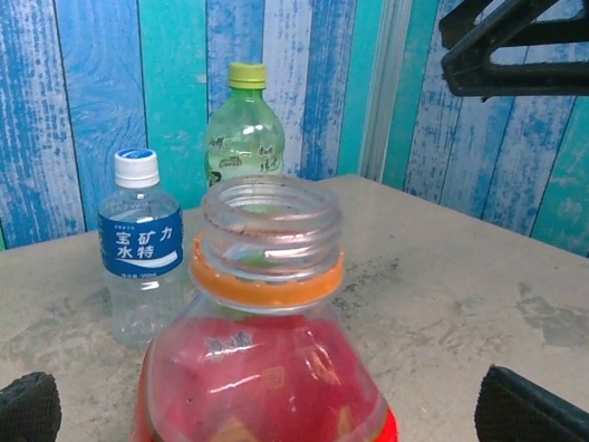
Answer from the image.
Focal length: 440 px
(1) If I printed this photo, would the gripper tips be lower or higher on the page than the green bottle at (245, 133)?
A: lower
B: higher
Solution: A
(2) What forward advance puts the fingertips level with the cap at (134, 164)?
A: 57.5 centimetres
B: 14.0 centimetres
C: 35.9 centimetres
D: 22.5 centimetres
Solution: D
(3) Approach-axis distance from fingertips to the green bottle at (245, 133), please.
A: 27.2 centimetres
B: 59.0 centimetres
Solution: A
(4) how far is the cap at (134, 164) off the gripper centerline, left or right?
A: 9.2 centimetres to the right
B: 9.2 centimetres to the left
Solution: B
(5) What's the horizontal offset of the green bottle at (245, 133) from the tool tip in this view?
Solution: 1.6 centimetres to the left.
